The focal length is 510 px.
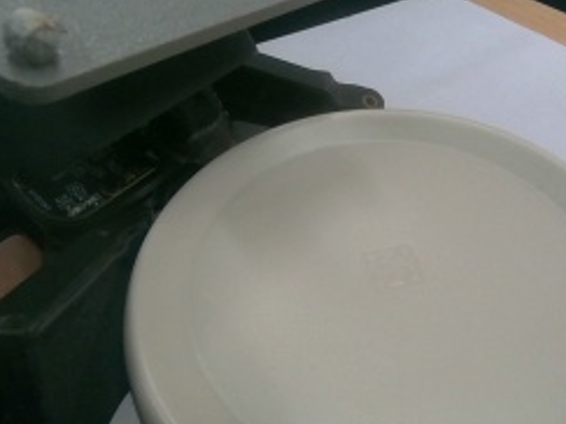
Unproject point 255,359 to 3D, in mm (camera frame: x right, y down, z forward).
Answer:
(-3, 19, 68)

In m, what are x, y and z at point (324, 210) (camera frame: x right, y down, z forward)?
(0.007, 0.000, 0.082)

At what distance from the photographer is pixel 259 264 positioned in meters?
0.077

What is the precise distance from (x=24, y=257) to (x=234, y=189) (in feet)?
0.199

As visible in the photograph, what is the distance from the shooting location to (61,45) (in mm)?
63

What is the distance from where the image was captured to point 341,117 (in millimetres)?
95

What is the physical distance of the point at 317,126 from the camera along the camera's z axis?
0.094 m

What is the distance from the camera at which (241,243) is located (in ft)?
0.261

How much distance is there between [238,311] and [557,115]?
377 mm

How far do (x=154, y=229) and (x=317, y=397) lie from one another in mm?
36

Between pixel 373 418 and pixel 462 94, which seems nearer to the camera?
pixel 373 418

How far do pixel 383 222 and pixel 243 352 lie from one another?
30 millimetres

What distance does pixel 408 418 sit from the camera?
61 millimetres

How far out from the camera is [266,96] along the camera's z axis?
136 mm

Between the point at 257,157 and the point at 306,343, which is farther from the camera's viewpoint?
the point at 257,157

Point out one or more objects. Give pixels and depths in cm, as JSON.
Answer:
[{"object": "flat lid", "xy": [401, 304], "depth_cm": 7.1}]

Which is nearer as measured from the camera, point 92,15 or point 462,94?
point 92,15

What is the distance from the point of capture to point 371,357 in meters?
0.067
